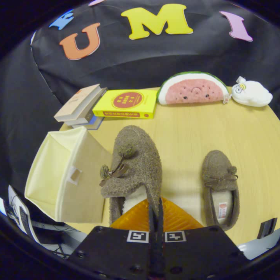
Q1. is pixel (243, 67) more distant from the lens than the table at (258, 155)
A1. Yep.

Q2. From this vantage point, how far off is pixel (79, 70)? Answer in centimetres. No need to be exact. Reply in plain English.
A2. Pixel (79, 70) is at a depth of 68 centimetres.

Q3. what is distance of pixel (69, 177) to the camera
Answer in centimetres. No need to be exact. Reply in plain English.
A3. Measured from the camera, pixel (69, 177) is 21 centimetres away.

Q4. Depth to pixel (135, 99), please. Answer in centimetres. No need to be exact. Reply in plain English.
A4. The distance from the camera to pixel (135, 99) is 52 centimetres.

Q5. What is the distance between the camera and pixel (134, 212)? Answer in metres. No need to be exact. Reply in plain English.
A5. Pixel (134, 212) appears at a camera distance of 0.10 metres.

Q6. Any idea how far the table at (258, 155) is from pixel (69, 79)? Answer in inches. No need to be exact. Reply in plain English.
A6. The table at (258, 155) and pixel (69, 79) sit about 47 inches from each other.

